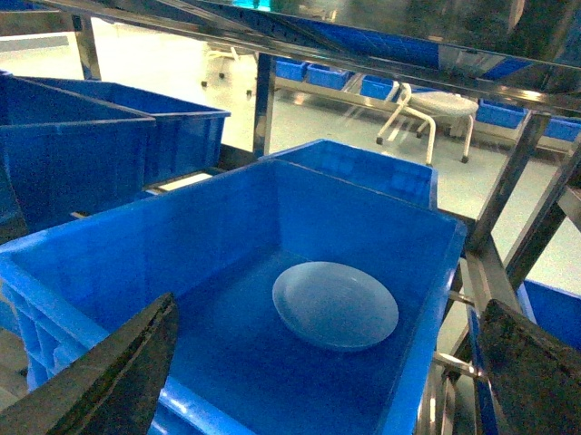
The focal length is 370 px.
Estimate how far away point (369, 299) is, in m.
0.552
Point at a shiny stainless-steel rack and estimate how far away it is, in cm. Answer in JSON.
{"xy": [477, 35], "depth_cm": 14.4}
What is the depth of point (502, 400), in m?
0.092
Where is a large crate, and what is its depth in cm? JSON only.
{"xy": [212, 242], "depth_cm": 52.9}
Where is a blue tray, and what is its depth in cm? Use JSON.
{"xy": [410, 181], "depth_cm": 97.2}
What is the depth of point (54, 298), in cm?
24.7
